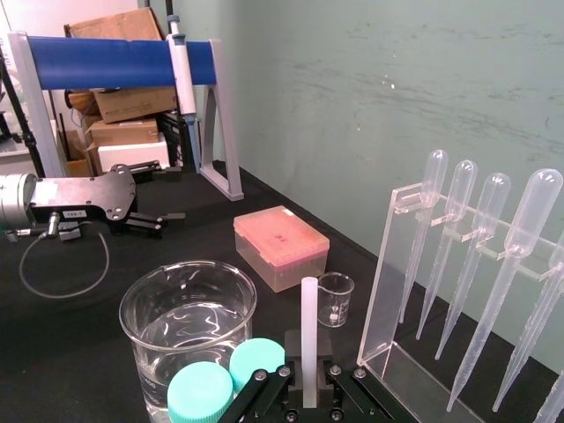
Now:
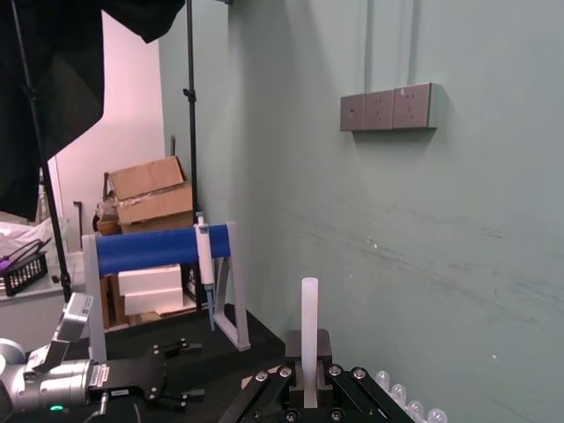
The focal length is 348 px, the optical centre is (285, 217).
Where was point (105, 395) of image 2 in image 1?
[54, 214]
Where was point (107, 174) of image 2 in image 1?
[67, 27]
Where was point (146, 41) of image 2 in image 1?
out of view
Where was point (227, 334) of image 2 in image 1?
[216, 185]
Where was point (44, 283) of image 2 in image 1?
[9, 147]
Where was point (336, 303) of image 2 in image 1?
[339, 164]
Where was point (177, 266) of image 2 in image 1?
[162, 141]
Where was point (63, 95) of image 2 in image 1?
out of view
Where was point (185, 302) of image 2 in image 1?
hidden
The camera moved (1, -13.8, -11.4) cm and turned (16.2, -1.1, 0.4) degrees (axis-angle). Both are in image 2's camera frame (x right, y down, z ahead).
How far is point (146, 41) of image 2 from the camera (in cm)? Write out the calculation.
Match in image 1: out of view, so can't triangulate
Estimated depth ~ 116.7 cm
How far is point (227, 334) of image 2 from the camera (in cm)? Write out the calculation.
Match in image 1: (216, 185)
Lens distortion: small
With the camera's turn undone = (216, 185) rotated by (-16.2, 1.1, -0.4) degrees = (222, 285)
Disparity in y = 285 - 334 = -49 px
Pixels from centre = 285 - 217 = 68 px
Depth = (focal length * move down - pixels from centre * move ahead) / disparity = (348 * (-13.8) - 68 * (-11.4)) / (-49) = (-4802.4 - (-775.2)) / (-49) = -4027.2 / (-49) = 82.2 cm
